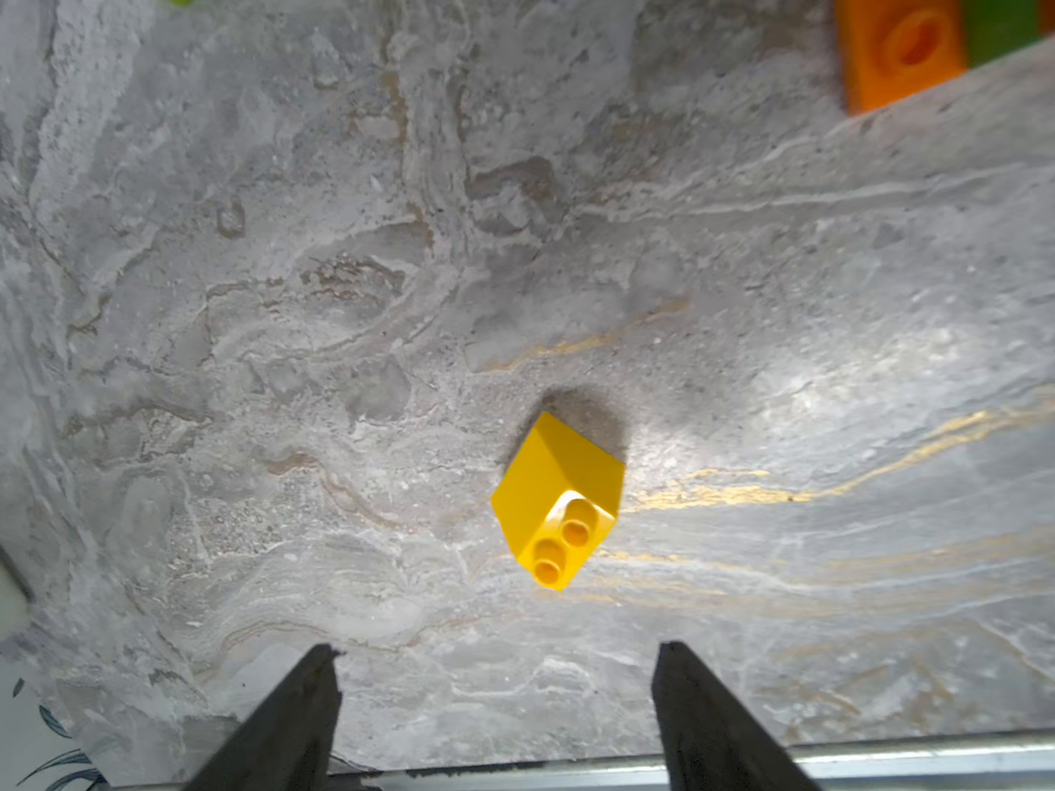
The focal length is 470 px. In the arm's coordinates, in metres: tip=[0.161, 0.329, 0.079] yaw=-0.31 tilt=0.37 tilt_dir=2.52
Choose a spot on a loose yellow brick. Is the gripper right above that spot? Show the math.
Loose yellow brick: pixel (559, 500)
Where the gripper would land: (555, 548)
Gap right in the picture: about 0.001 m
Gap up in the picture: about 0.014 m
Picture right, in the arm's axes = (cos(yaw), sin(yaw)) = (cos(-0.31), sin(-0.31)) = (0.952, -0.305)
Picture up, in the arm's axes = (-sin(yaw), cos(yaw)) = (0.305, 0.952)
Move = gap right * picture right + gap up * picture up = 0.001 * (0.952, -0.305) + 0.014 * (0.305, 0.952) = (0.005, 0.013) m
Goal = tip + move = (0.161, 0.329) + (0.005, 0.013) = (0.166, 0.342) m
Length of the move = sqrt(0.005^2 + 0.013^2) = 0.014 m
Lined up (within 0.02 m)? 0.014 < 0.02, so yes
